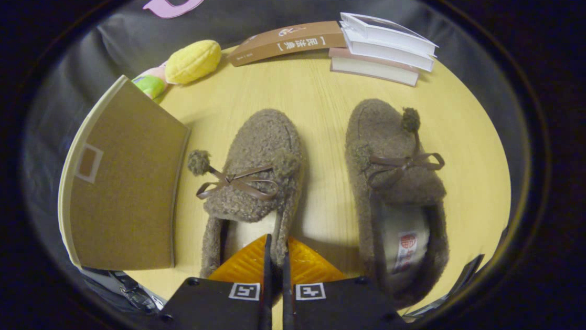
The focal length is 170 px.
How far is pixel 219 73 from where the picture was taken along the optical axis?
13.62 inches

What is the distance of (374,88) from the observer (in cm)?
23.9

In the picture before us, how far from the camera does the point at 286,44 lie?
265mm

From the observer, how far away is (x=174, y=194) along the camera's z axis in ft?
0.70

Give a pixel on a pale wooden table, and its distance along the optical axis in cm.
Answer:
(318, 96), 24.5 cm

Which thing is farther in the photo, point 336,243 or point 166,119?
point 166,119

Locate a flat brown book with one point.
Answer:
(289, 41)

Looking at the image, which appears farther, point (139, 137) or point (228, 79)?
point (228, 79)

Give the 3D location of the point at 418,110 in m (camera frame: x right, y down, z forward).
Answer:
(0.203, -0.101, 0.209)

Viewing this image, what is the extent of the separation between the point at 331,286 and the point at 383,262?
6.5 centimetres

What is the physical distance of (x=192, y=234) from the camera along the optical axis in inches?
7.22

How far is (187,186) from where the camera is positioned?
216 mm

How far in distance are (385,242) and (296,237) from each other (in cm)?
9.1

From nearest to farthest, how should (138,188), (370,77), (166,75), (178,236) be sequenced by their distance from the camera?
(138,188) < (178,236) < (370,77) < (166,75)

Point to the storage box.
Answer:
(124, 186)

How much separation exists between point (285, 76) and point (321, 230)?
0.970 ft

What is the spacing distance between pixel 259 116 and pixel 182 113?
0.25m

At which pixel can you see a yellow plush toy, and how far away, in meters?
[193, 61], 0.281 meters

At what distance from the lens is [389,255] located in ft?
0.33

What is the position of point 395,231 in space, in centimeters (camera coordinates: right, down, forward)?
(7.9, 5.7, 10.5)

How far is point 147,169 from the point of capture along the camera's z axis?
16.6 cm
